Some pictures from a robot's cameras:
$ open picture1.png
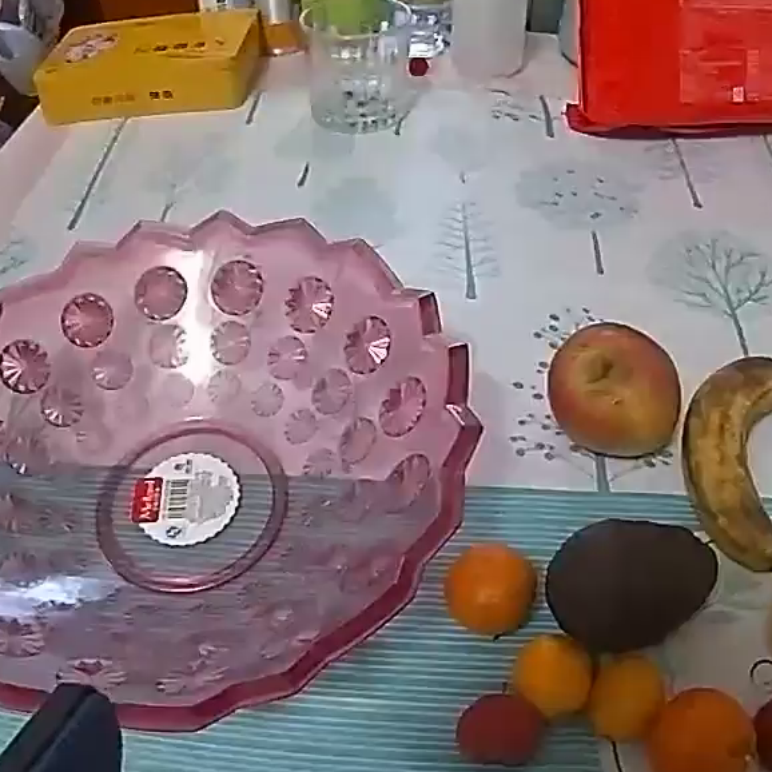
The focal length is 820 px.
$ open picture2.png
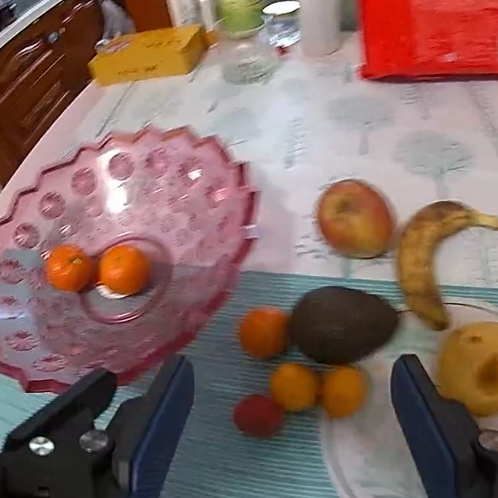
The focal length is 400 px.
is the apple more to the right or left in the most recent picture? right
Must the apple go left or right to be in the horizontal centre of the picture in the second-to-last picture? left
